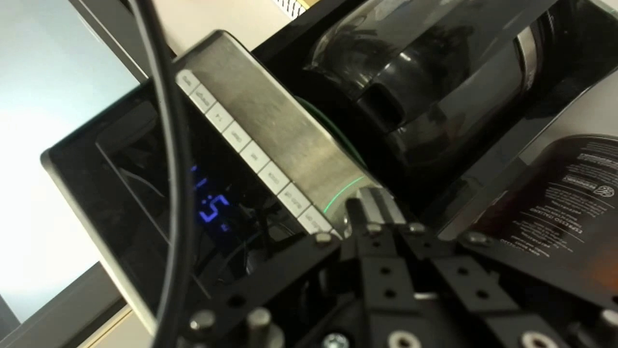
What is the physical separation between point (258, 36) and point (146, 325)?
0.500m

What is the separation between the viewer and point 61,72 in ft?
2.290

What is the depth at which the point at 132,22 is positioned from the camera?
587mm

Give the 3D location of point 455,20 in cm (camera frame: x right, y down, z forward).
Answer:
(6.7, -7.2, 16.4)

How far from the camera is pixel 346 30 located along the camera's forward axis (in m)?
0.258

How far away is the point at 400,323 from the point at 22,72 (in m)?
0.898

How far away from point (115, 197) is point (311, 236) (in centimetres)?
12.5

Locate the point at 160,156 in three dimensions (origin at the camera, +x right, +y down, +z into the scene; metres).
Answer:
(-0.083, -0.010, 0.197)

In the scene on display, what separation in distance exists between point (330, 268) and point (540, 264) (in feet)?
0.212

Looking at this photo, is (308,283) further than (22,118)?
No

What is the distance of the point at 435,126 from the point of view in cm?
22.5

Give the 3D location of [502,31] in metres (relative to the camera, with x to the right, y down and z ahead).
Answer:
(0.087, -0.066, 0.161)

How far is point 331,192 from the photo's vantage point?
18.3cm

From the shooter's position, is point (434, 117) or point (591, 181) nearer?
point (434, 117)

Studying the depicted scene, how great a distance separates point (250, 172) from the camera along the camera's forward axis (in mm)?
191

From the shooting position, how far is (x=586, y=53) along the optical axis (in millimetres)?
234

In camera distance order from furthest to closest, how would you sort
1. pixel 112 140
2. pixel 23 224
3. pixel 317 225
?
pixel 23 224 > pixel 112 140 > pixel 317 225

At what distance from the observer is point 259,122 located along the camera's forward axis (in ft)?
0.649

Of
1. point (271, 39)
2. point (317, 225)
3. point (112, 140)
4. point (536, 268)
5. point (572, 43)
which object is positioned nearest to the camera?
point (536, 268)

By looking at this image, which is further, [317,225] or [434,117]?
[434,117]

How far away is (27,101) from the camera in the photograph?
27.40 inches

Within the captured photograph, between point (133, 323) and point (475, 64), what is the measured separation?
516 mm

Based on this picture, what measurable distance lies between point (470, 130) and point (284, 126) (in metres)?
0.132
